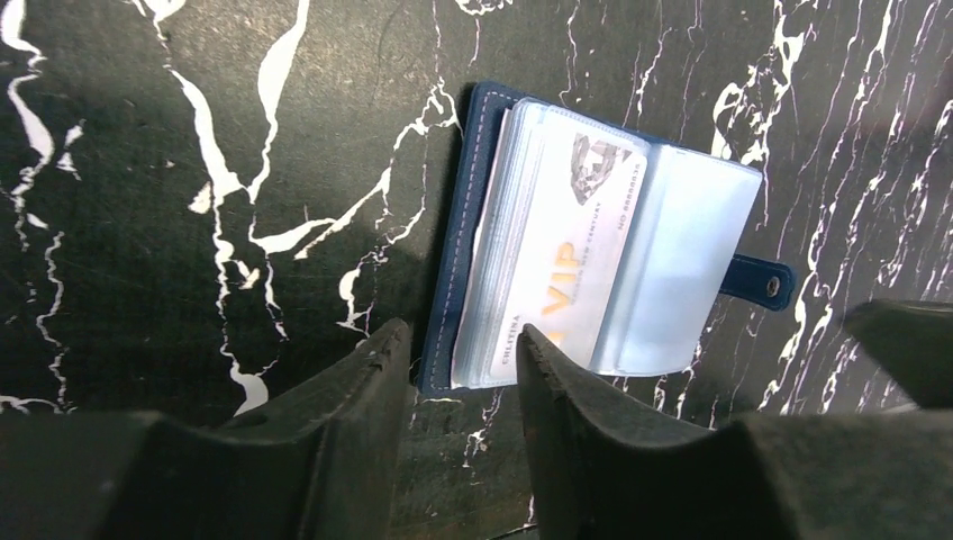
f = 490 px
side offset from the jaws to the card holder near x=759, y=280 ... right: 13 cm
fingers to the pale credit card near x=593, y=160 forward along the tool axis ... 5 cm
side offset from the jaws to the pale credit card near x=593, y=160 ... right: 4 cm
TCP approach offset of the card holder near x=759, y=280 ... 5 cm
